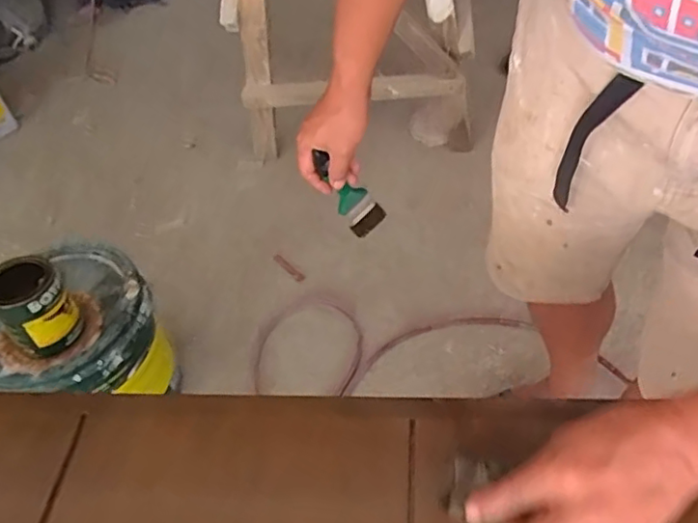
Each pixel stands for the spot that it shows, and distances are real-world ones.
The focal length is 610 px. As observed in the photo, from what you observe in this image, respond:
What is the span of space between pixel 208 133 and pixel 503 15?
101.7 centimetres

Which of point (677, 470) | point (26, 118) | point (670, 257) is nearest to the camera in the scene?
point (677, 470)

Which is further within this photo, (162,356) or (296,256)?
(296,256)

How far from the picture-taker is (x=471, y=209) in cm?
162.1

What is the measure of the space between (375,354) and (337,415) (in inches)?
30.96

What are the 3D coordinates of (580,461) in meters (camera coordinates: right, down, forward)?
(0.152, 0.132, 0.396)

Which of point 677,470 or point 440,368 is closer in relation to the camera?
point 677,470

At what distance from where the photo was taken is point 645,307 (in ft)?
4.227

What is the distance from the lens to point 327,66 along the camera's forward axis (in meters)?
2.343

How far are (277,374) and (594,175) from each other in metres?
0.856

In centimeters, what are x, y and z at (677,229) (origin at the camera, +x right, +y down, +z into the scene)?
(33.9, -3.3, 62.0)

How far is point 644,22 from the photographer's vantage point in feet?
1.026

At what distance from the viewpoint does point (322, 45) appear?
7.650 feet

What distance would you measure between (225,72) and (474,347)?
129.6 cm

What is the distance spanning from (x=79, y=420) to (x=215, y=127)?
58.37 inches

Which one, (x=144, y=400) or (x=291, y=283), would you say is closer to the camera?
(x=144, y=400)

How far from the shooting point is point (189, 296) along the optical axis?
4.995 ft

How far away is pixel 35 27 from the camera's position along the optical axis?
8.117 feet

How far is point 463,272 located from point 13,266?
0.934 metres

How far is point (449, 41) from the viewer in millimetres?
1481

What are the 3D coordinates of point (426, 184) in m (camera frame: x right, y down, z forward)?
(0.211, -0.210, 1.656)

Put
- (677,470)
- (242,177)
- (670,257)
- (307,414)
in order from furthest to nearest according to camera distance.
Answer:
(242,177) → (670,257) → (307,414) → (677,470)

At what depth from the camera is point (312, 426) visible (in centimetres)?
52.3
